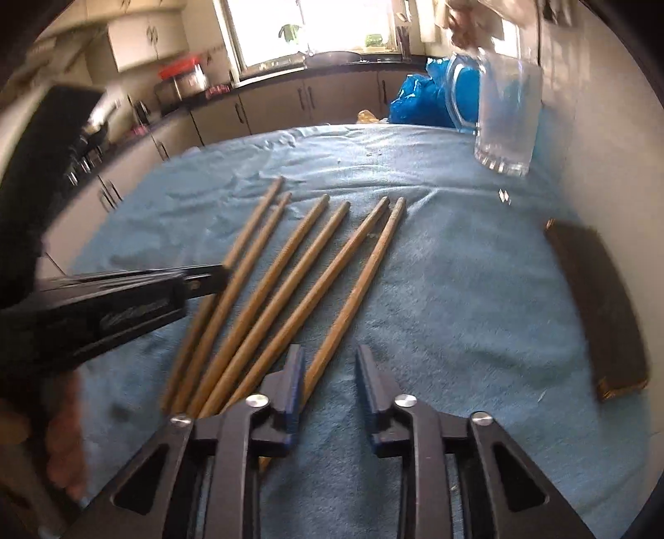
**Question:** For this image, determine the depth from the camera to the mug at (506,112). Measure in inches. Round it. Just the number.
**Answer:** 7

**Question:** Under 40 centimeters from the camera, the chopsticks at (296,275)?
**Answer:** Yes.

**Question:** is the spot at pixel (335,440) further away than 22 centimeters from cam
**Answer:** No.

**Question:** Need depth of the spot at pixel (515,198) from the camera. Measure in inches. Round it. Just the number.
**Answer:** 8

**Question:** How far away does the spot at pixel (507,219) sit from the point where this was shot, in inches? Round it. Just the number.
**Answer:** 7

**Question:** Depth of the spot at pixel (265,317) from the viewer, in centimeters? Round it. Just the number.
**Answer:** 15

